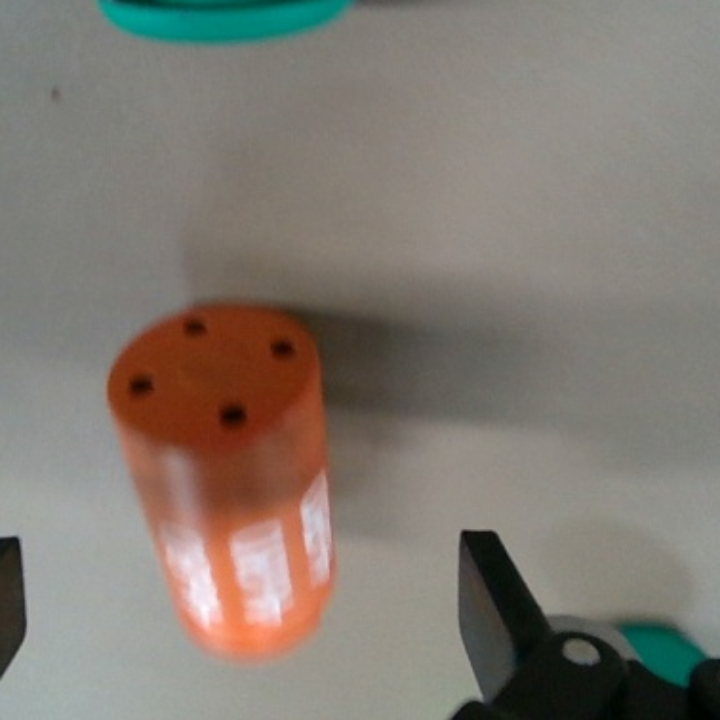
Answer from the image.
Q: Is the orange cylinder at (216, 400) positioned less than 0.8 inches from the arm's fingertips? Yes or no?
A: No.
